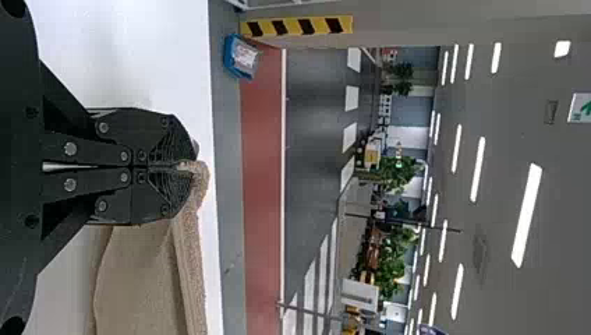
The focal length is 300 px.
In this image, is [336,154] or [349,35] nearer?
[349,35]

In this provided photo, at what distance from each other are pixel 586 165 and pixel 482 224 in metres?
2.868

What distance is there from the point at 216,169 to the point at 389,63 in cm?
1347.8

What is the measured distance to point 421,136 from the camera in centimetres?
1453.3

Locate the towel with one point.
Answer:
(140,278)

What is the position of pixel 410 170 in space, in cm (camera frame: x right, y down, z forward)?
(352.4, 14.8, 925.5)

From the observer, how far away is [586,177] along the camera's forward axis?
2.547 meters

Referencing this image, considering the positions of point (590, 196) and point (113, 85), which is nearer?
point (113, 85)

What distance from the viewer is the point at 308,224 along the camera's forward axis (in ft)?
15.056

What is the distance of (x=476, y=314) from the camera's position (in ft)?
16.330

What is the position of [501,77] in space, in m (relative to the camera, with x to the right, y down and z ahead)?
(3.417, -1.475, 4.973)

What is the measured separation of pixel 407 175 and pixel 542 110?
19.083 ft

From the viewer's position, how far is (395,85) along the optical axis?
14087mm

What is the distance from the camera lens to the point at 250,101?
2419mm

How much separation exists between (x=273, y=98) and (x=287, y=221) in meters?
1.500

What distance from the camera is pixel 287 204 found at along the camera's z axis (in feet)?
11.651

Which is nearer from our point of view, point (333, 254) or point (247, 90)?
point (247, 90)

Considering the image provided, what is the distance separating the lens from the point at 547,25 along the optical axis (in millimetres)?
1724
